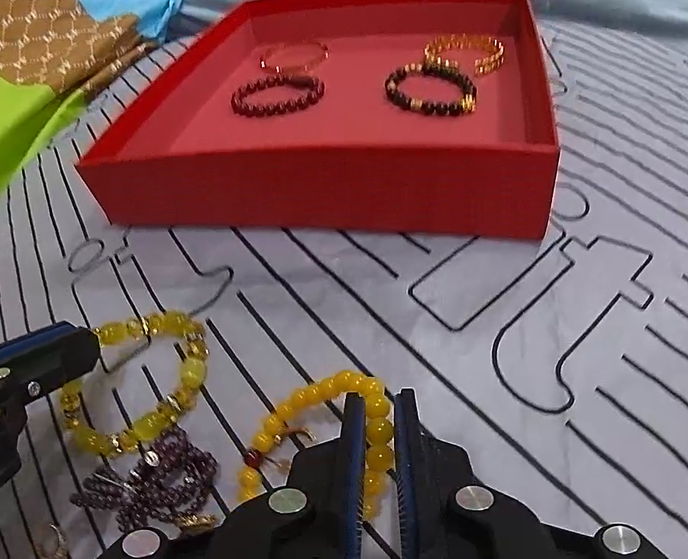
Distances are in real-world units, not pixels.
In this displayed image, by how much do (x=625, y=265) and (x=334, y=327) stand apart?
13.0cm

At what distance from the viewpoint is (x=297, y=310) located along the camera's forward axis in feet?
0.654

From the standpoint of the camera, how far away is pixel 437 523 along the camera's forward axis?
0.074 meters

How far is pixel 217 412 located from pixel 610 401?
149 millimetres

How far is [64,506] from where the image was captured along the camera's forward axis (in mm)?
159

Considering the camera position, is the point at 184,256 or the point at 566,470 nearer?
the point at 566,470

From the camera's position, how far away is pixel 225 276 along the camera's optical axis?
21.9 centimetres

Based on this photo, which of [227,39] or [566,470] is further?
[227,39]

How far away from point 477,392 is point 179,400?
117 mm

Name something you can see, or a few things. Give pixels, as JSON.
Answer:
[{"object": "pale yellow mixed-bead bracelet", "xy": [149, 382]}, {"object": "amber bead bracelet", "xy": [317, 428]}]

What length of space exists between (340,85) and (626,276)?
0.230 metres

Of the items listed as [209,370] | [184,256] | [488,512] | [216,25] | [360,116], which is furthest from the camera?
[216,25]

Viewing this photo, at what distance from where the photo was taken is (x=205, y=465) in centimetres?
16.1

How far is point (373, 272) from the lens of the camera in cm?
20.3

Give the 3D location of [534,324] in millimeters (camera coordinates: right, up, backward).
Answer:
(74, -18, -174)

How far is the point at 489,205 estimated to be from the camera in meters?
0.185

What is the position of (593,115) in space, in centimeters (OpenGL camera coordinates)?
(15.2, 10.3, -25.1)

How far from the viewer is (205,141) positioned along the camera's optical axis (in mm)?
300
